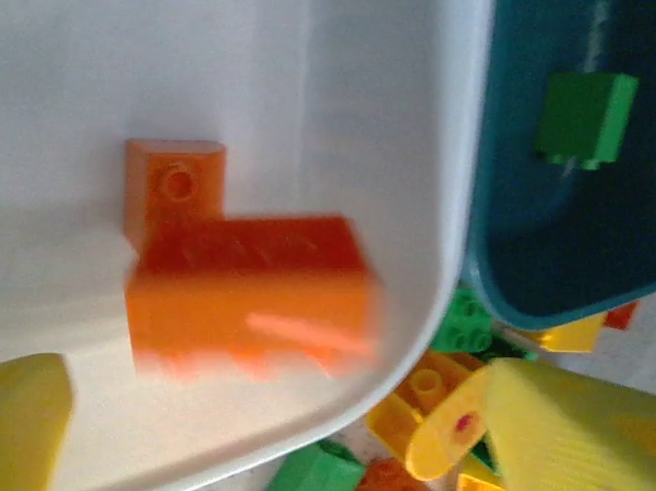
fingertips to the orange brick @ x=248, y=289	0.6 centimetres left, 0.5 centimetres up, 2.1 centimetres forward
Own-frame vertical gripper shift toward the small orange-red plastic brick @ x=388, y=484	Down
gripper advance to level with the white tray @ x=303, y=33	10.7 centimetres
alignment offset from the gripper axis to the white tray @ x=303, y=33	0.9 centimetres right, 4.7 centimetres up
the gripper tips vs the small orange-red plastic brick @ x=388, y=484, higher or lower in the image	Higher
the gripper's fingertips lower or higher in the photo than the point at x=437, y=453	Higher
